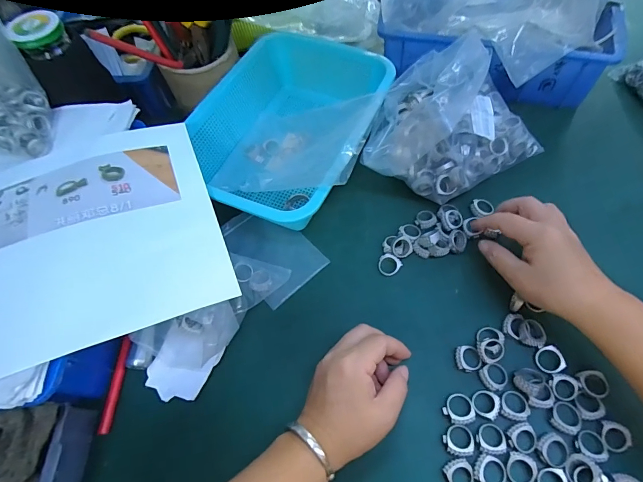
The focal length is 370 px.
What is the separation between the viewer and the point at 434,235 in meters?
0.383

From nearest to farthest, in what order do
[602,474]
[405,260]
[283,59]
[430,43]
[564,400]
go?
[602,474]
[564,400]
[405,260]
[430,43]
[283,59]

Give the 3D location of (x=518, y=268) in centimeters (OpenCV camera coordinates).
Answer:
(17.7, 2.4, 31.8)

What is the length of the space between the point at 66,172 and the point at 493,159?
0.439m

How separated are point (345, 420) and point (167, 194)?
0.257 meters

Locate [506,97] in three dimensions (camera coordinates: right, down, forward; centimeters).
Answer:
(25.4, -19.7, 48.6)

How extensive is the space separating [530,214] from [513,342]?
123 mm

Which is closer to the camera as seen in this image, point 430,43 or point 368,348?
point 368,348

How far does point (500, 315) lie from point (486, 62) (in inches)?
10.16

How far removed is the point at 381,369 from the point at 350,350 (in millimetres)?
51

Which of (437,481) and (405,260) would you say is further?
(405,260)

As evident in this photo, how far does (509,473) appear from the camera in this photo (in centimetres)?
29.1

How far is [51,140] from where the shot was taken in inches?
15.24

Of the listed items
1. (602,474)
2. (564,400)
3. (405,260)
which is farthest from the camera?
(405,260)

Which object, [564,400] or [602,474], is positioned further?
[564,400]

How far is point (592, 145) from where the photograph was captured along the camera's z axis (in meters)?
0.449

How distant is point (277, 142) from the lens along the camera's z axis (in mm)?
483

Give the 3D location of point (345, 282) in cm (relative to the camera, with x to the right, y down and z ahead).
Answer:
(2.7, 4.4, 39.1)

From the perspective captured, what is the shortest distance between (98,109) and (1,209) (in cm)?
13.4

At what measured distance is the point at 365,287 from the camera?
1.261ft

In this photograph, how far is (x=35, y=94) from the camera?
0.392m

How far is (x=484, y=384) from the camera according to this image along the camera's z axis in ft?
1.067

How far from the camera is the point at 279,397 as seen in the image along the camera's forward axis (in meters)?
0.365
